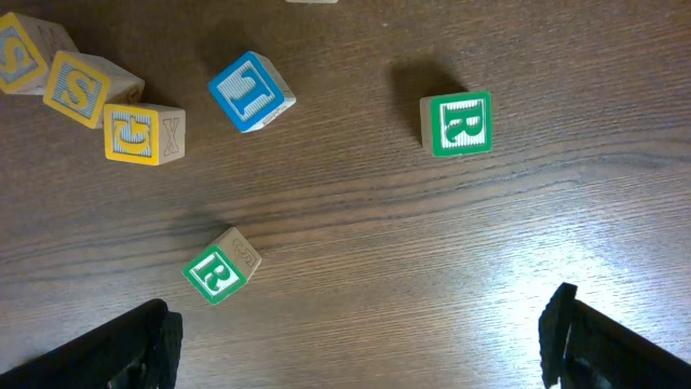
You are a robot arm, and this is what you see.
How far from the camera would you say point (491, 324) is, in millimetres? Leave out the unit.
240
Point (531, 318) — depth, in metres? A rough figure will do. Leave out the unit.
0.24
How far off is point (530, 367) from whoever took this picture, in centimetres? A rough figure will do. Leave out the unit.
25
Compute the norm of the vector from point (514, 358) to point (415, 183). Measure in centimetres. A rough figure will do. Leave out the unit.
15
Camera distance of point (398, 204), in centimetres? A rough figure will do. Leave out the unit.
22
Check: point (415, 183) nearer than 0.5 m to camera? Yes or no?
Yes
